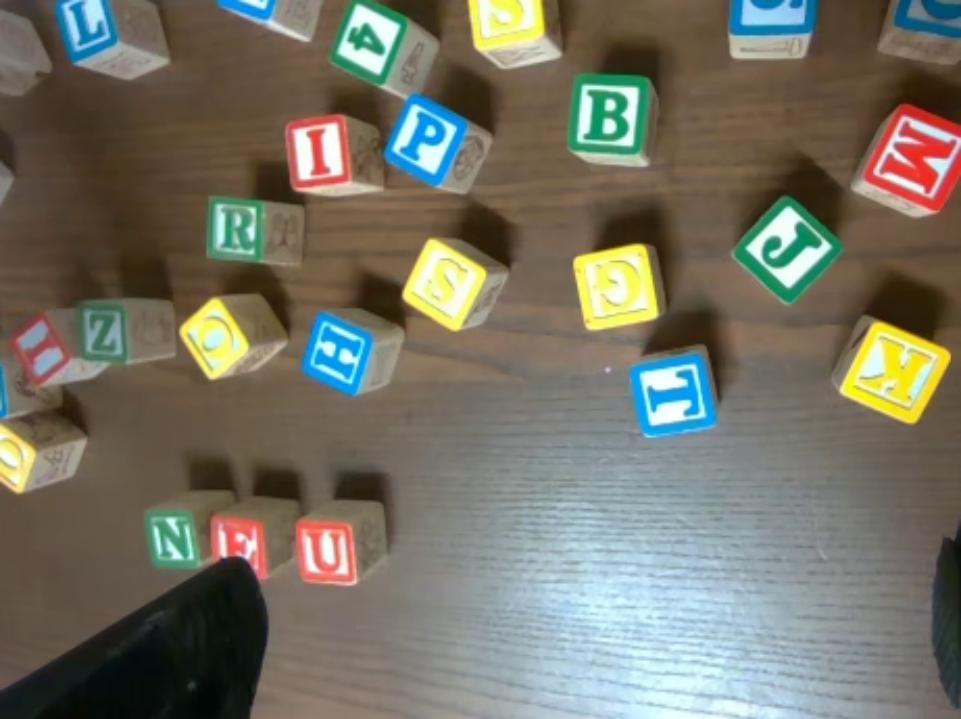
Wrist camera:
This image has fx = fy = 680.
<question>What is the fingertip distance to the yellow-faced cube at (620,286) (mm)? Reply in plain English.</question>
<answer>It measures 184 mm.</answer>
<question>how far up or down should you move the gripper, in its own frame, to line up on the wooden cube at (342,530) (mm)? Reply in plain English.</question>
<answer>Shift 136 mm down.</answer>
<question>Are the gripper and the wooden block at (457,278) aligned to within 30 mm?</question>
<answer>No.</answer>
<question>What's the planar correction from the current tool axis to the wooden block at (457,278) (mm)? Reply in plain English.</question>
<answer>Shift 54 mm left and 21 mm down.</answer>
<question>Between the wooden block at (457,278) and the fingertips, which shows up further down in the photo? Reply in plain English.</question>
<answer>In the photo, the fingertips appear further down.</answer>
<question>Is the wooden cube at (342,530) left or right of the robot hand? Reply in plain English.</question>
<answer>That's left.</answer>
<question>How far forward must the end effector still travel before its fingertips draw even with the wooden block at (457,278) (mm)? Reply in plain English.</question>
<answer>198 mm forward.</answer>
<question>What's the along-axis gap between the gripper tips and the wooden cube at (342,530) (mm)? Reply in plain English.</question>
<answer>176 mm.</answer>
